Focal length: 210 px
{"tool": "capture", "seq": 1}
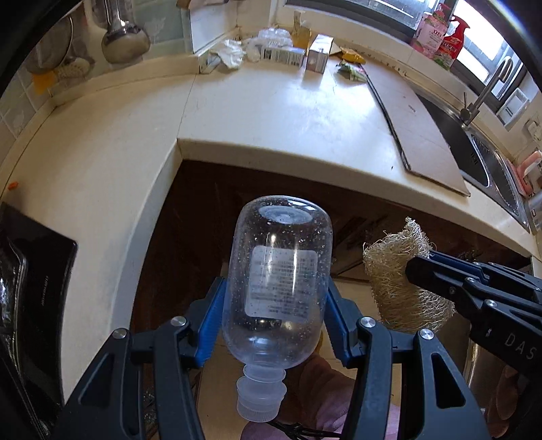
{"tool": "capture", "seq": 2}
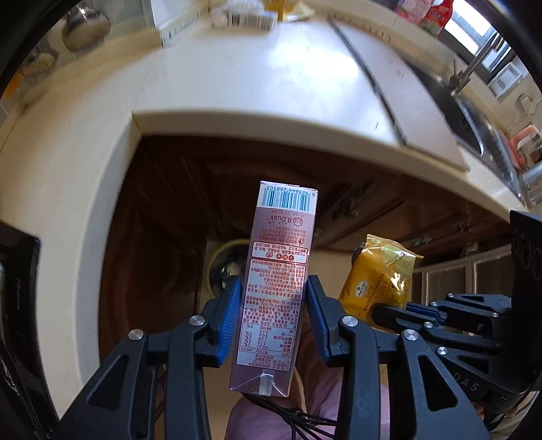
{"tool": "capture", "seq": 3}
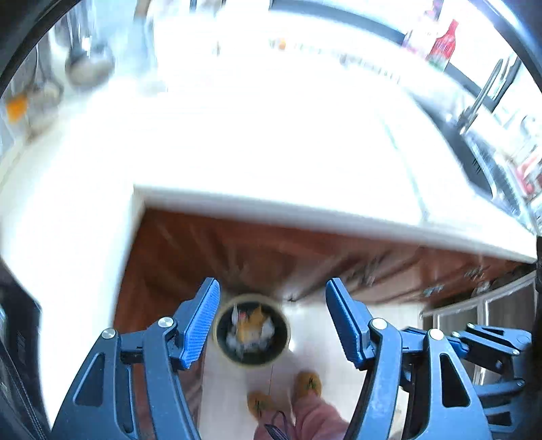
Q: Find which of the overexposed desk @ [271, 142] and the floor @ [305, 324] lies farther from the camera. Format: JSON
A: {"result": "floor"}
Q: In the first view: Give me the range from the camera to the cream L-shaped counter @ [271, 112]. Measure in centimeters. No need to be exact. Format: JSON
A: {"result_cm": 25}
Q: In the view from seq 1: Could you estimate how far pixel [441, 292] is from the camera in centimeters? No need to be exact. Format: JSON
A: {"result_cm": 9}
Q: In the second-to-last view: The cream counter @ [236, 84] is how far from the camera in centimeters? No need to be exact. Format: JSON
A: {"result_cm": 19}
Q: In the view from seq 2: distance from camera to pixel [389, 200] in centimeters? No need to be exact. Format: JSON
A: {"result_cm": 36}
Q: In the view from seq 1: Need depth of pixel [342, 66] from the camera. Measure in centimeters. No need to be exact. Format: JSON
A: {"result_cm": 33}
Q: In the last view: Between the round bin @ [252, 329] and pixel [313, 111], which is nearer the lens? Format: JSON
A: {"result": "pixel [313, 111]"}
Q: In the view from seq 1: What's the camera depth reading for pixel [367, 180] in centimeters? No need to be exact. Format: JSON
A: {"result_cm": 24}
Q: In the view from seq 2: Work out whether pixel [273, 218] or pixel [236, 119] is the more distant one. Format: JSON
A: {"result": "pixel [236, 119]"}
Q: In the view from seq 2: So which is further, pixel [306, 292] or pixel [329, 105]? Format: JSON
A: {"result": "pixel [329, 105]"}
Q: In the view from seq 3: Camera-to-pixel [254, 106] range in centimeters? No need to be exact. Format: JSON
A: {"result_cm": 25}
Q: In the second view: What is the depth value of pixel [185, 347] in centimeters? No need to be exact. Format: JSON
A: {"result_cm": 6}
